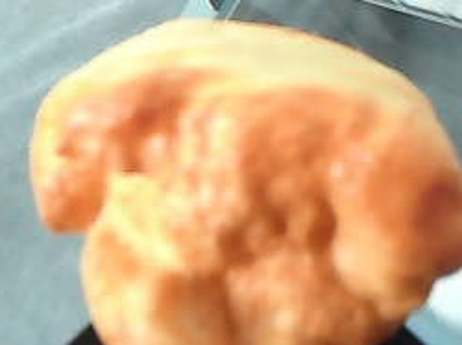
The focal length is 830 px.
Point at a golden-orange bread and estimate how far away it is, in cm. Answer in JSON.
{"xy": [265, 185], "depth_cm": 8.0}
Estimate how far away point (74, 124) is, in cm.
8.6
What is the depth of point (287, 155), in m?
0.081
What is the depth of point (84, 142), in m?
0.085
